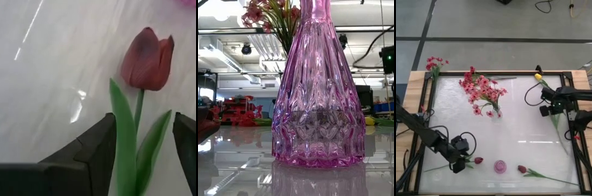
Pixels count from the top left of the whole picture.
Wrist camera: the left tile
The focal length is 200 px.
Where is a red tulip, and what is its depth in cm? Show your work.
Position in the image: (148, 59)
Endpoints: (139, 88), (157, 37)
Size in the image = sqrt((157 - 139)**2 + (88 - 37)**2) = 54 px
True size ~ 3.8 cm
Distance from the camera = focal length * true size / size in the image = 200 * 3.8 / 54 = 14.1 cm
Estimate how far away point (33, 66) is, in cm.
14.5
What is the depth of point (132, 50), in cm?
14.8
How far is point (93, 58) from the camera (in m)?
0.16
